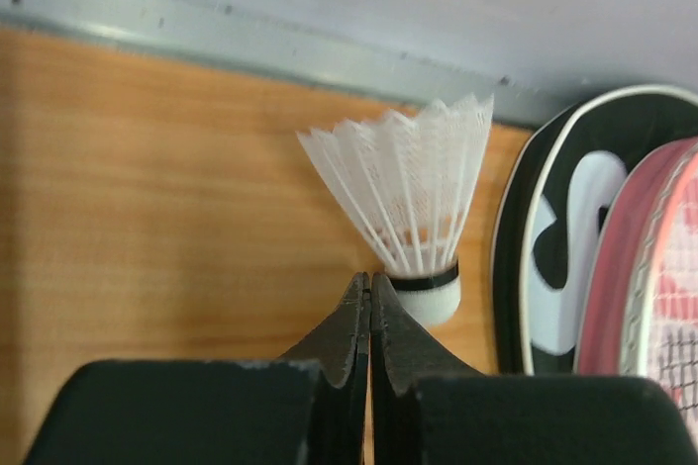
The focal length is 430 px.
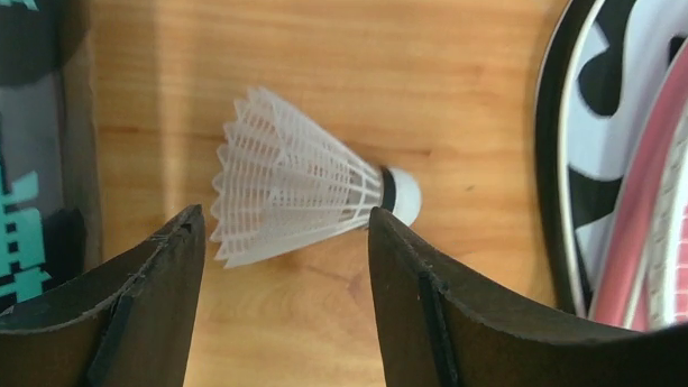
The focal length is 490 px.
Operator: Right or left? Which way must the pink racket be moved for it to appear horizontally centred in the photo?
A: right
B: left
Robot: B
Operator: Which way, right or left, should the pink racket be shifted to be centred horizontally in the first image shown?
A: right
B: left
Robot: B
